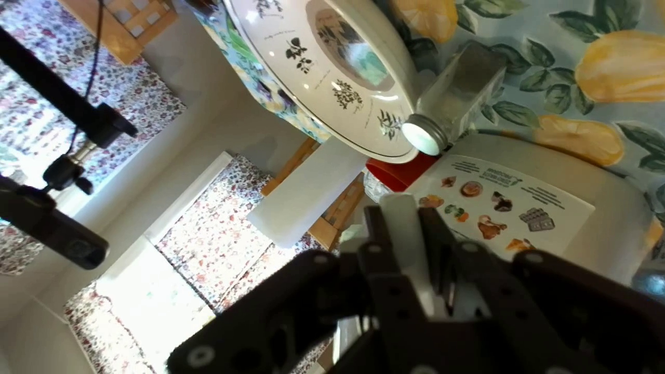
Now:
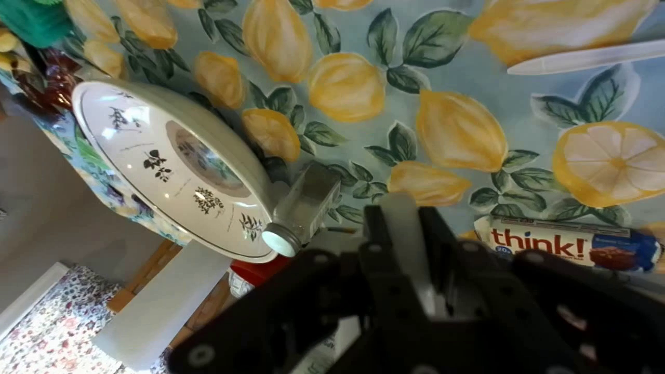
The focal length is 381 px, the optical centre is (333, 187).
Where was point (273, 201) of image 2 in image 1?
[417, 92]
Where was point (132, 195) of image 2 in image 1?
[278, 90]
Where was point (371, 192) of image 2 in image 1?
[547, 82]
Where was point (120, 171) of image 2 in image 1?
[266, 63]
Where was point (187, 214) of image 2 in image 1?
[326, 108]
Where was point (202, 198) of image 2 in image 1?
[341, 92]
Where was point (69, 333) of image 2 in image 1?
[234, 210]
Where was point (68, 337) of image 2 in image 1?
[234, 213]
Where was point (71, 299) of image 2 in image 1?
[235, 183]
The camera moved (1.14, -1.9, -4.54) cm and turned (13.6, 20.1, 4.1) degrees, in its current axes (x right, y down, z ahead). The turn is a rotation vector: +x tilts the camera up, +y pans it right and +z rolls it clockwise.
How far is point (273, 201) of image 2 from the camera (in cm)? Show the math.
Match in image 1: (417, 92)
Lens distortion: small
Corrected for the turn = (417, 92) rotated by (-13.6, -20.1, -4.1) degrees = (277, 185)
Shift in y = 185 − 201 = -16 px
Pixels from centre = 185 − 187 = -2 px
Depth = (focal length × move down − pixels from centre × move ahead) ÷ shift = (381 × (-1.9) − (-2) × (-4.54)) ÷ (-16) = (-723.9 − 9.08) ÷ (-16) = -732.98 ÷ (-16) = 45.8 cm
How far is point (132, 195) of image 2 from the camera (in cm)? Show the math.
Match in image 1: (278, 90)
Lens distortion: small
Corrected for the turn = (278, 90) rotated by (-13.6, -20.1, -4.1) degrees = (127, 187)
Shift in y = 187 − 195 = -8 px, too small to triangulate
Depth by eye ≈ 91.6 cm
